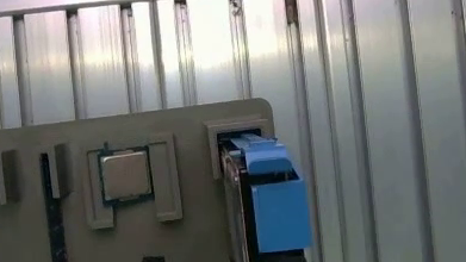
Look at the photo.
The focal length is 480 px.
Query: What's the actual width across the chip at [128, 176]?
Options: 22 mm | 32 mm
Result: 32 mm
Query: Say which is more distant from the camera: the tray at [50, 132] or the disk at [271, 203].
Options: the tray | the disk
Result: the tray
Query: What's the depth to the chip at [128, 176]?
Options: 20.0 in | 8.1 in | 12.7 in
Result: 12.7 in
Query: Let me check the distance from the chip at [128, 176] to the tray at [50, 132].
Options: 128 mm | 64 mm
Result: 64 mm
